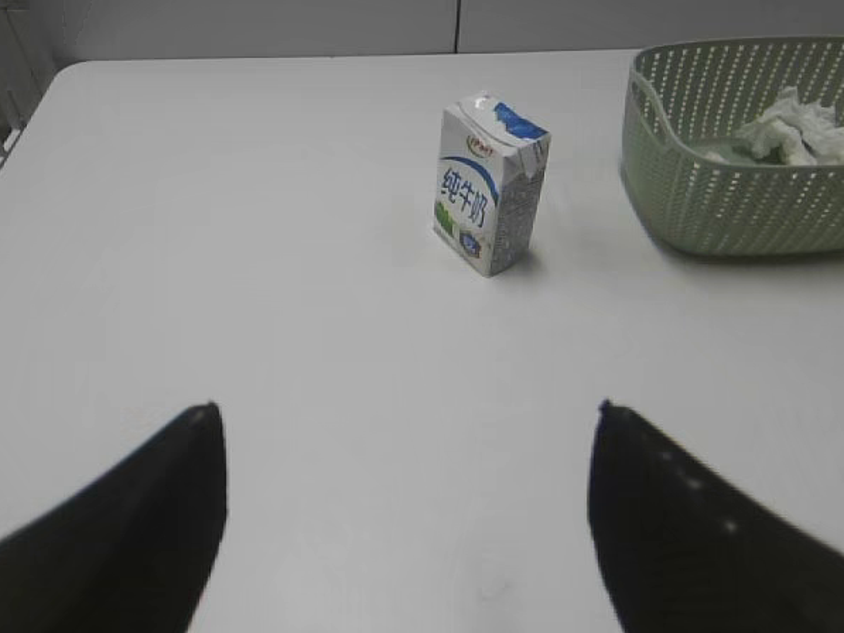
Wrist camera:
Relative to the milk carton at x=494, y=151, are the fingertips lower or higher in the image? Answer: The fingertips are lower in the image.
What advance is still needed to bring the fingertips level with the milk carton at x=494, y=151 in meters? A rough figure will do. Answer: 0.33 m.
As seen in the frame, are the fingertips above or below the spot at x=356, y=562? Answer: The fingertips appear above the spot at x=356, y=562 in the frame.
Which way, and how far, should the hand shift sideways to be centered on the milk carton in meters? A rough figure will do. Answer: It comes to 0.06 m right.
